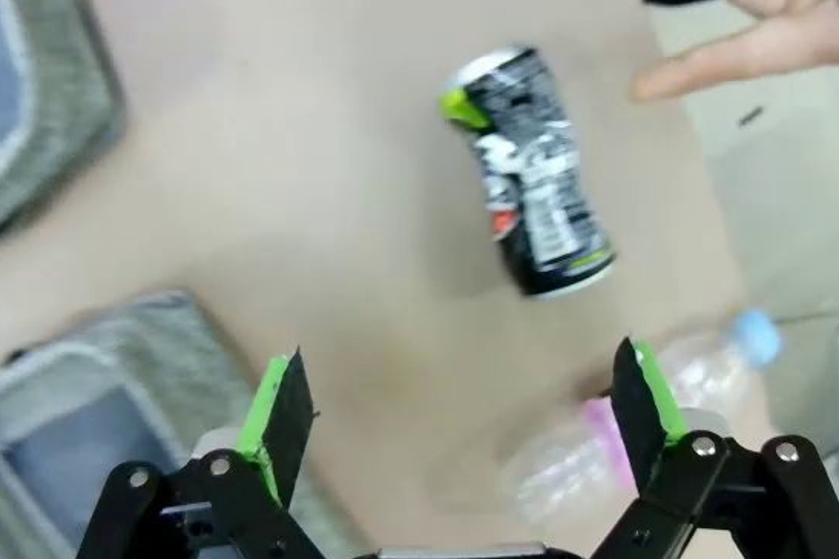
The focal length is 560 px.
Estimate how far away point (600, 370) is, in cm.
29.4
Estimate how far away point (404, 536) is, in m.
0.30
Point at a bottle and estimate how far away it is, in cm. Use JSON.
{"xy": [571, 466], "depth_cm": 26.4}
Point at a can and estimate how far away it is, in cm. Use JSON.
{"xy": [502, 100], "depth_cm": 23.2}
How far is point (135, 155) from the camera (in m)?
0.27
